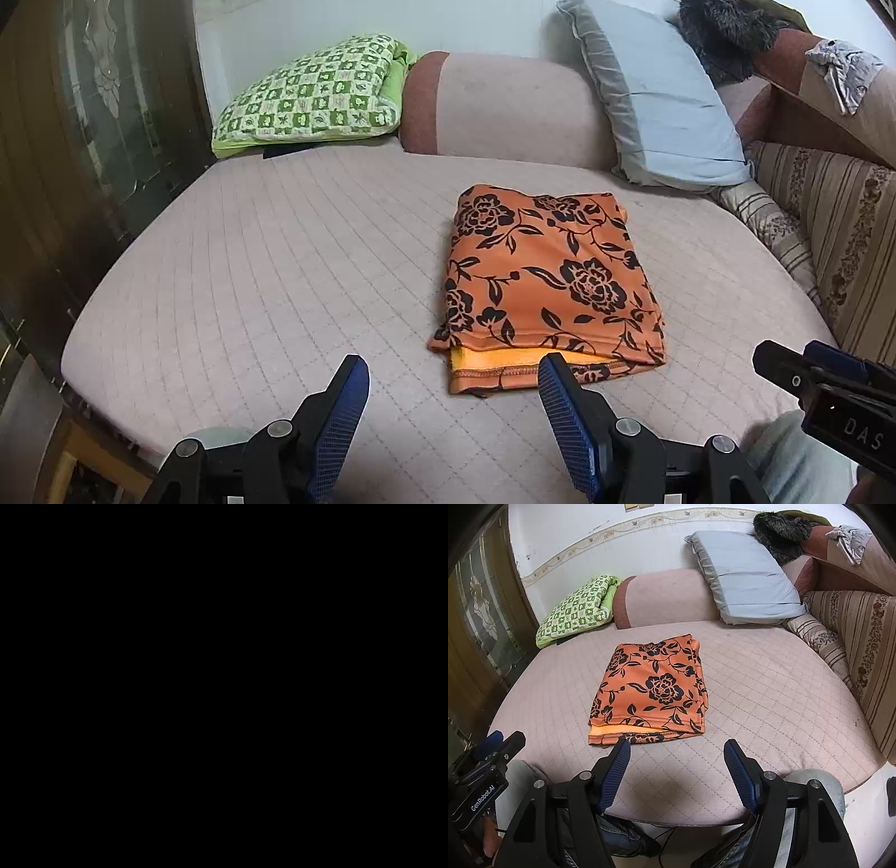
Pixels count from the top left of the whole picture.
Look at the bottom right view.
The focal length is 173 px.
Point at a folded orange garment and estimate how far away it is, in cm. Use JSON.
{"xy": [650, 688], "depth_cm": 36.3}
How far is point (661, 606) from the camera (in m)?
0.673
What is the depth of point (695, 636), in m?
0.596
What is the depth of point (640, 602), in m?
0.680
